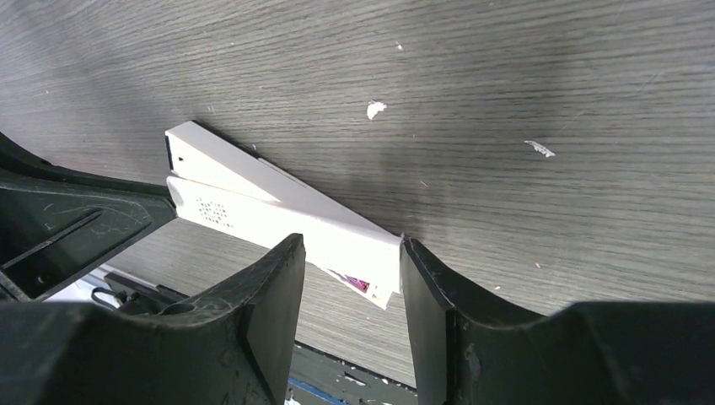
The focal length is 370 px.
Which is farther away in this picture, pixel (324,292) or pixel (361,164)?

pixel (324,292)

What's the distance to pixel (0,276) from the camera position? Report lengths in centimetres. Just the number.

17.4

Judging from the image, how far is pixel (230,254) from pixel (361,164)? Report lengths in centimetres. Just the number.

16.2

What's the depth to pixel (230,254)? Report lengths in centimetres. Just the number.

28.3

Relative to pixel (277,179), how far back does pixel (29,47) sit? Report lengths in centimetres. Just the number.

8.8

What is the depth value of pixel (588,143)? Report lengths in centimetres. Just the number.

11.7

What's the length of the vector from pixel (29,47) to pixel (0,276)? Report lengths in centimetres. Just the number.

20.7

